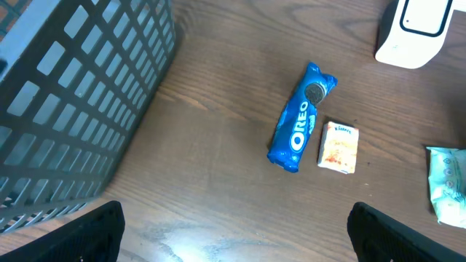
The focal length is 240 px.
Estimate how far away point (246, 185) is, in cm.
38.9
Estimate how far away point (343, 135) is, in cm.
37.9
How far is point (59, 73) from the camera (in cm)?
19.2
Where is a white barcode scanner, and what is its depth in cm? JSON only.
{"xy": [415, 24], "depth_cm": 39.2}
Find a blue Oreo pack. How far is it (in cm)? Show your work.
Position in the image: (296, 123)
Edge pixels: (284, 109), (315, 123)
Size in the image = sqrt((315 - 284)**2 + (123 - 109)**2) = 34 px
Real size ~ 5.7 cm
Depth = focal length * real size / size in the image = 240 * 5.7 / 34 = 40.2 cm
